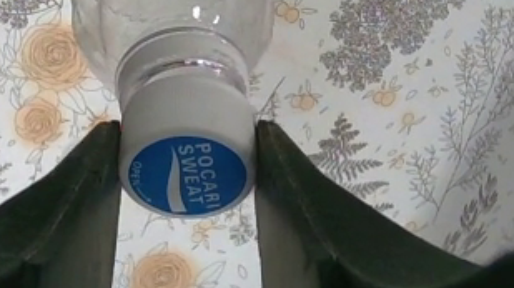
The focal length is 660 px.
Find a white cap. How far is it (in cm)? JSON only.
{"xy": [185, 119], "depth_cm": 13.0}
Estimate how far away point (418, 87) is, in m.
0.450
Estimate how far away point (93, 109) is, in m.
0.394
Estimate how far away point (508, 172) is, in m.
0.492
